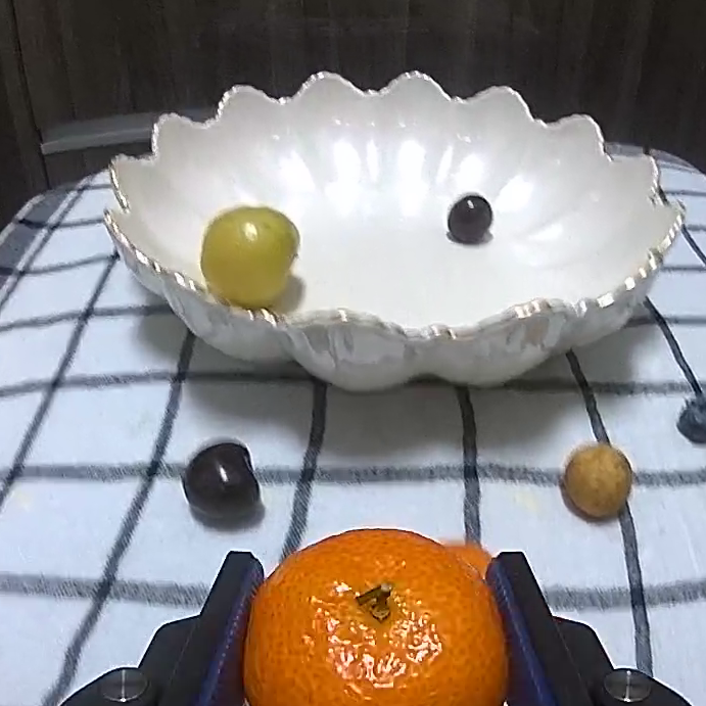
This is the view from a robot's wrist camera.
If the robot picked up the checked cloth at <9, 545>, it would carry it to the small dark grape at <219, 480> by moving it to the right in the frame.
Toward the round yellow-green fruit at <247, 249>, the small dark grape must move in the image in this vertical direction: up.
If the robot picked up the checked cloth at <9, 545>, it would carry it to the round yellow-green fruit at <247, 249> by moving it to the right in the frame.
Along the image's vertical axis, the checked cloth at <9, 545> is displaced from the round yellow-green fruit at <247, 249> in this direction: down.
